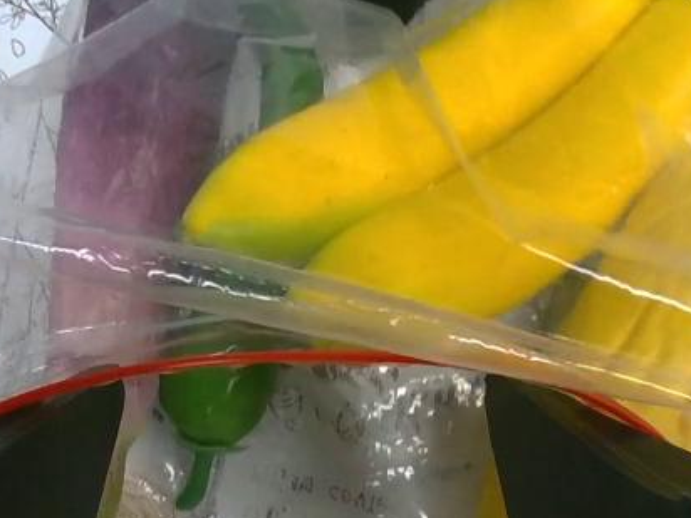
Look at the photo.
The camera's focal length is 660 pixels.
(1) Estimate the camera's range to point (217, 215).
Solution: 15.6 cm
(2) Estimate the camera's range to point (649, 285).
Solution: 16.8 cm
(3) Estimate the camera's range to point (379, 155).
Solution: 16.0 cm
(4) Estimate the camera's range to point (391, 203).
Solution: 15.8 cm
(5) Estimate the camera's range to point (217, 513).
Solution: 18.6 cm
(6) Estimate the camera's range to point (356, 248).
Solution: 15.3 cm
